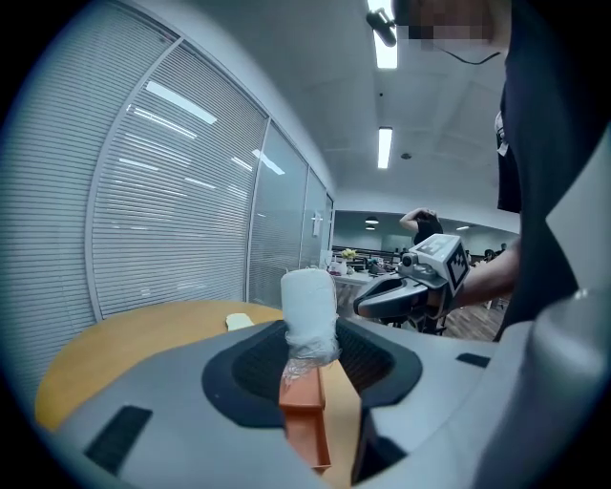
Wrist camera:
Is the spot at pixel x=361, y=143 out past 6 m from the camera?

No

